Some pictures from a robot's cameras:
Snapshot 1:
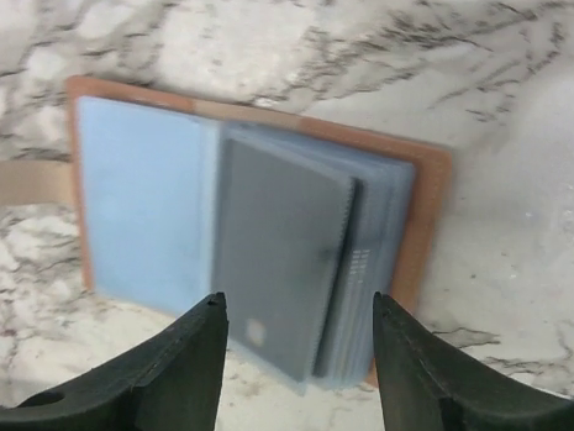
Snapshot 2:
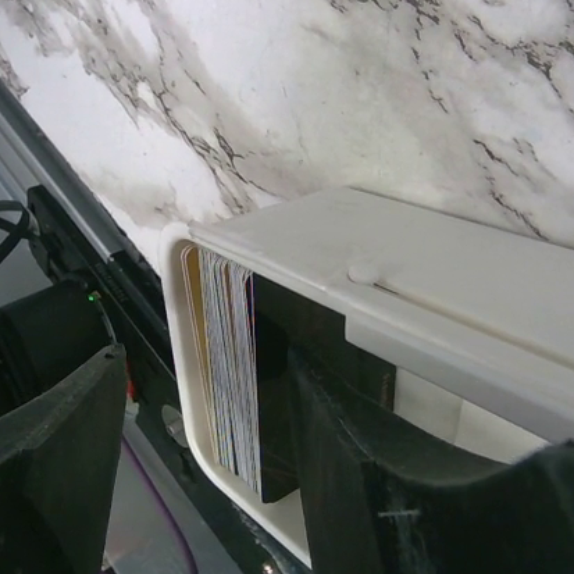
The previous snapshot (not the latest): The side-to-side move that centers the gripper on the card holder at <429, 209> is 47 mm to the right.
